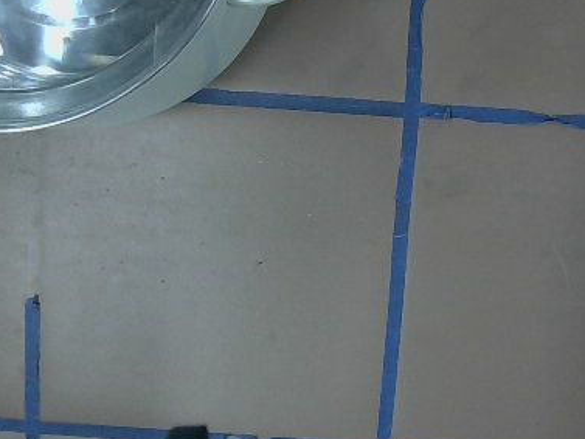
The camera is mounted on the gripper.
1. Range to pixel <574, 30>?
43.7 centimeters
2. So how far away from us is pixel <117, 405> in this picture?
52.6 centimeters
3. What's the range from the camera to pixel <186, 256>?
49.8 centimeters
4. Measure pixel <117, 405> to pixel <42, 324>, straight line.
7.6 centimeters
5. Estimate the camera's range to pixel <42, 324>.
52.0 centimeters
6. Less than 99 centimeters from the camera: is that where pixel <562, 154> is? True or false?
True
